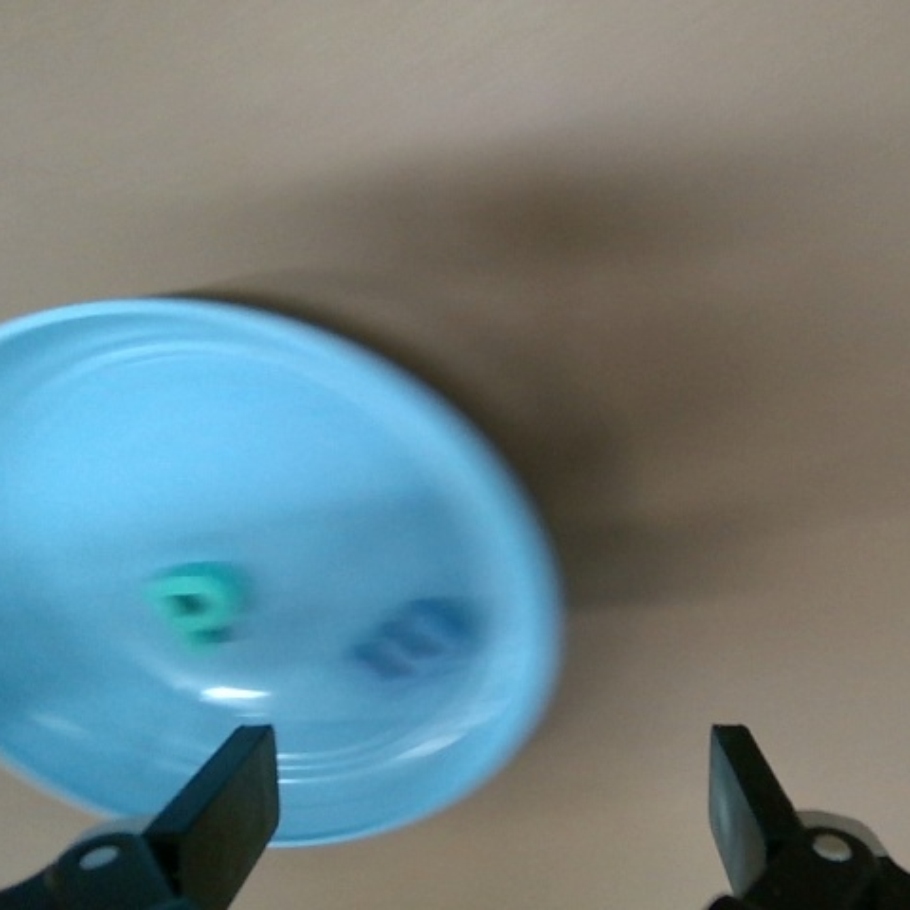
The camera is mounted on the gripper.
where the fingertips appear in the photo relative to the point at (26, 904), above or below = Above.
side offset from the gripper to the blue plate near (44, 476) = Left by 13.8 cm.
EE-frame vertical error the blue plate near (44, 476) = Up by 5.3 cm.
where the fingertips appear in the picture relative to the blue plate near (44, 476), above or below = Below.
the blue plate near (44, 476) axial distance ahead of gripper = 5.7 cm.
